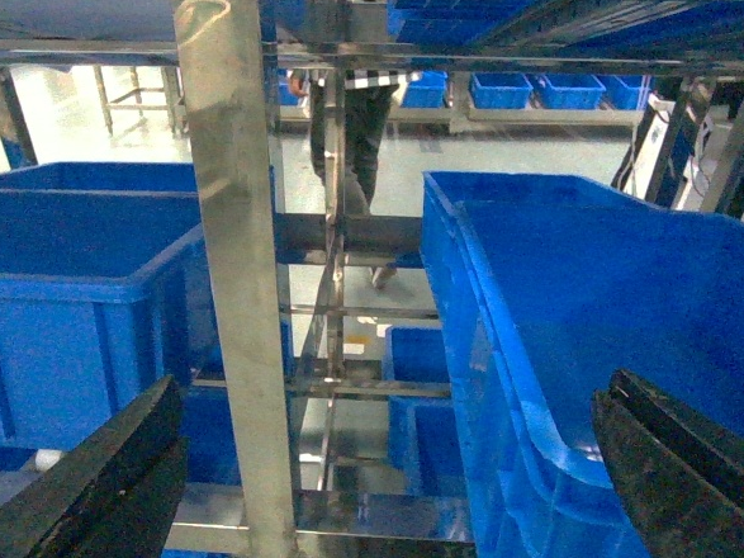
jaw tips to the blue box @ (x=61, y=303) forward along the gripper's axis:
26 cm
sideways offset of the blue box @ (x=61, y=303) from fingertips:
Left 24 cm
